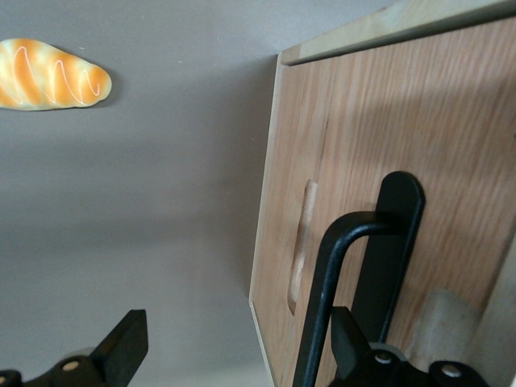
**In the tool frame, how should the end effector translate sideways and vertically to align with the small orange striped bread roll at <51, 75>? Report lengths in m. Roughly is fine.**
To center the small orange striped bread roll at <51, 75> on the tool axis, the gripper moves 0.18 metres left and 0.14 metres up.

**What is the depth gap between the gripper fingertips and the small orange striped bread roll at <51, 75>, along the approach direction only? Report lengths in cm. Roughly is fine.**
The small orange striped bread roll at <51, 75> is 15 centimetres ahead.

